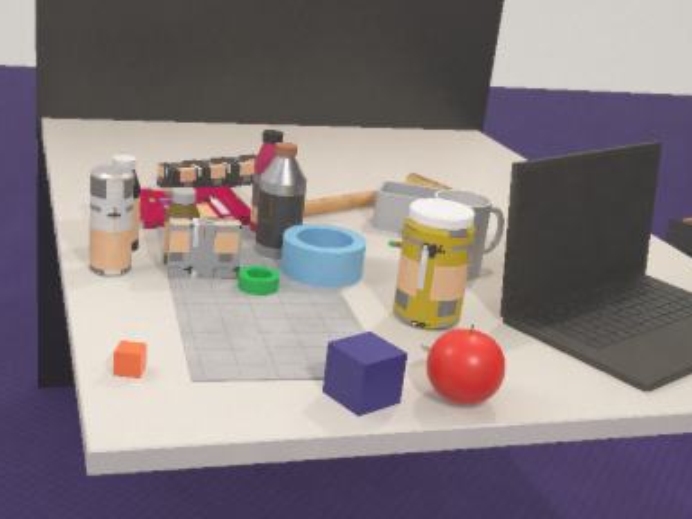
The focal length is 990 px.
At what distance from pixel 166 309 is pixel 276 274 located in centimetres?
15.5

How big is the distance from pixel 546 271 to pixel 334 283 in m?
0.272

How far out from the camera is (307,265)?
1278 mm

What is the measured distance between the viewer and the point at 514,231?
121.3 cm

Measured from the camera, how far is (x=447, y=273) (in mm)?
1168

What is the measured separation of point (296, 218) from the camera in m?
1.350

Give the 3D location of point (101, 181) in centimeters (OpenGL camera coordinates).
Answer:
(-29.6, 9.5, -119.7)

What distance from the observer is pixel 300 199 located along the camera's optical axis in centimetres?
134.3

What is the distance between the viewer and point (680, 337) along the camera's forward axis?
48.54 inches

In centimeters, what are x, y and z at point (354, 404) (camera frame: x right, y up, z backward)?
(0.8, -14.4, -98.6)

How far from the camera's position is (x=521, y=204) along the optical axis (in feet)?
3.969

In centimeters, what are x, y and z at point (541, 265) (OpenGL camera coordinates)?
(24.6, -0.8, -126.5)

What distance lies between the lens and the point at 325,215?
1.572m

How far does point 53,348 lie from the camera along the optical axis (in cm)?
214.1

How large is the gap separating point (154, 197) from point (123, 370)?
56.2cm

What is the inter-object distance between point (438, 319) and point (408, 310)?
3.8 centimetres
